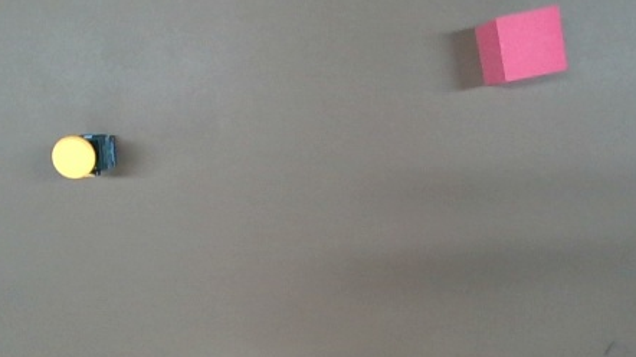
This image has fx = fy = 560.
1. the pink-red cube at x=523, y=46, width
About 77 millimetres.
